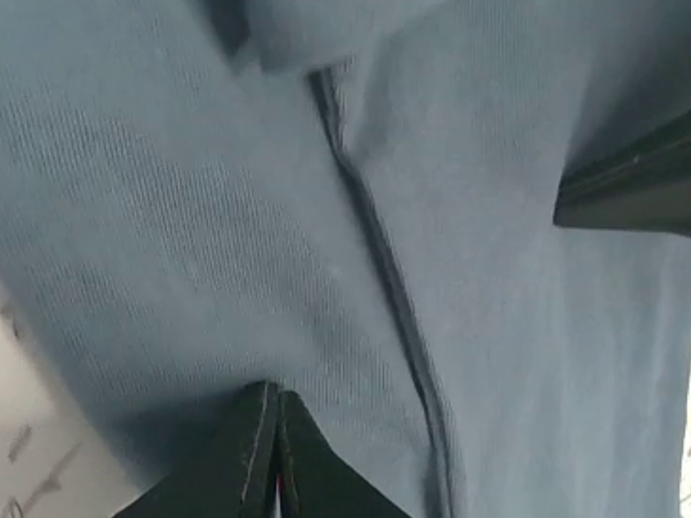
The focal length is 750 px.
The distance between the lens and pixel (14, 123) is 100 millimeters.
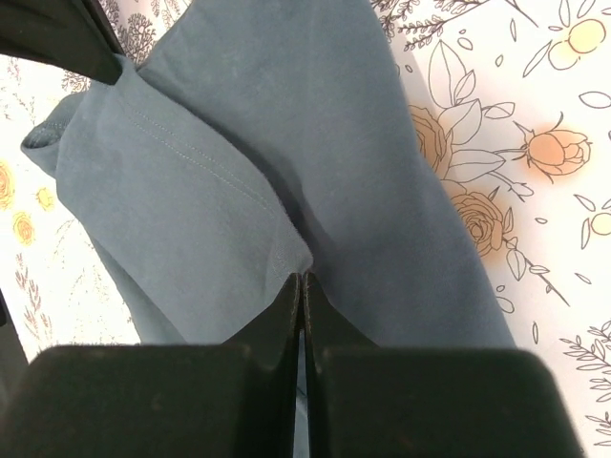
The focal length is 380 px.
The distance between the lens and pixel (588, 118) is 127 millimeters.
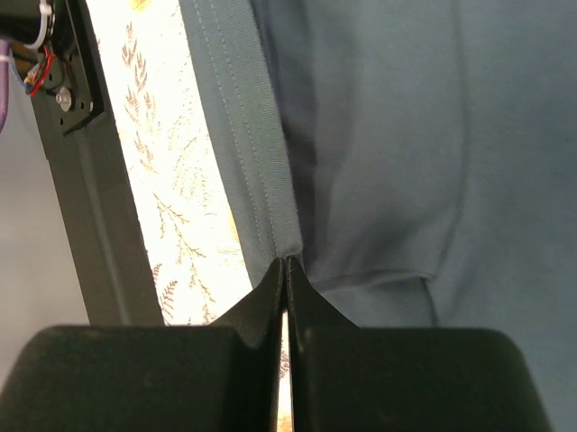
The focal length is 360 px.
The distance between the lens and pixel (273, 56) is 163 millimeters.
